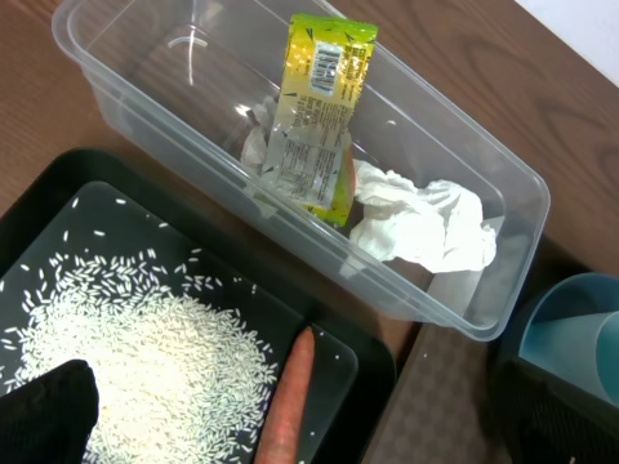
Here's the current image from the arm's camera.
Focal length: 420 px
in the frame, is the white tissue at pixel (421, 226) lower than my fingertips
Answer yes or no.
No.
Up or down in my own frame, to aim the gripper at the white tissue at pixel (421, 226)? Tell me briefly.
Shift down.
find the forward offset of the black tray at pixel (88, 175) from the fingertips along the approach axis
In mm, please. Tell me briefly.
That'd be 204 millimetres.
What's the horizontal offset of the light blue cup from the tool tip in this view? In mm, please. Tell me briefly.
Looks like 257 millimetres right.
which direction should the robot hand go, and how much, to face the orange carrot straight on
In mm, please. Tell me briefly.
Shift 6 millimetres left and 169 millimetres down.
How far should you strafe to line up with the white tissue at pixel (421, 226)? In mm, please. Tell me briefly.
That's 96 millimetres right.
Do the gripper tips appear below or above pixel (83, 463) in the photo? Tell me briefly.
The gripper tips appear above pixel (83, 463) in the photo.
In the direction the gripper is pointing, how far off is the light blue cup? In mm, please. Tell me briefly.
Estimated 172 millimetres.
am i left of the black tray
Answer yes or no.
No.
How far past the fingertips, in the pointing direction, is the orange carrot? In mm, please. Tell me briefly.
About 126 millimetres.
